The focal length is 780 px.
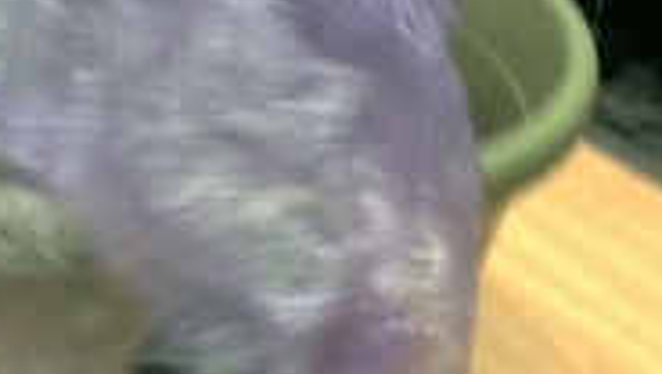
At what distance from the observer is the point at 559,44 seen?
0.209m

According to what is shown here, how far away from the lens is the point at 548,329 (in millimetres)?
390

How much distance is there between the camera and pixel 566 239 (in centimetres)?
45.4

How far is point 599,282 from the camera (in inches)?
16.68

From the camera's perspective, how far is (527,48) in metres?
0.232

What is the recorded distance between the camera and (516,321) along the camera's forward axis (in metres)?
0.394

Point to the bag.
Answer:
(80, 77)

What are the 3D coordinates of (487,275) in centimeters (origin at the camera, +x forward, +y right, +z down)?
(42.2, 8.6, 4.8)

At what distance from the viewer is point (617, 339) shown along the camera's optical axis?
387 mm

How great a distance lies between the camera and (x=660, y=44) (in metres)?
1.998

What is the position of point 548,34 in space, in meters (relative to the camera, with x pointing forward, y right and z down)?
(0.220, 0.063, -0.044)
